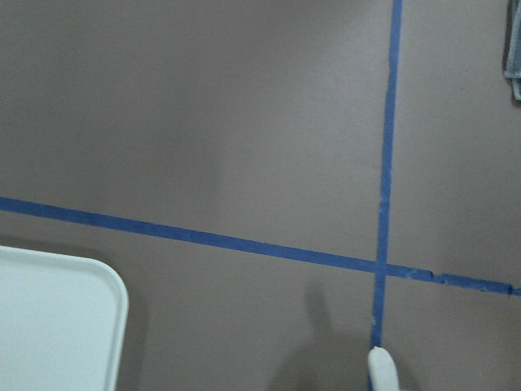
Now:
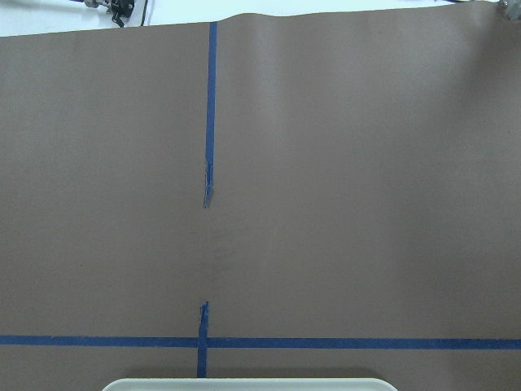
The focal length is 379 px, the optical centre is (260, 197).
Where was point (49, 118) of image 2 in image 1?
out of view
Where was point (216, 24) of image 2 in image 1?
out of view
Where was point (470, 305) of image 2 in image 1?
[242, 200]
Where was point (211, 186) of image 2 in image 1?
out of view
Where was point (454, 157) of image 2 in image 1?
[276, 34]
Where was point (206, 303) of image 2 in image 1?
out of view
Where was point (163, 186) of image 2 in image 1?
out of view
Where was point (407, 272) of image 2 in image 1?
[180, 149]
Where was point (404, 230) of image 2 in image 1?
[192, 102]
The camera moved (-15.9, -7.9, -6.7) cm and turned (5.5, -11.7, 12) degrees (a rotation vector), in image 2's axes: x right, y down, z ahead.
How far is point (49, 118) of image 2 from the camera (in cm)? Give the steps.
Match in image 1: out of view, so can't triangulate
Estimated depth ~ 48.8 cm
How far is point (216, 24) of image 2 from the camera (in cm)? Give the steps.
Match in image 1: out of view, so can't triangulate
Estimated depth ~ 50.3 cm
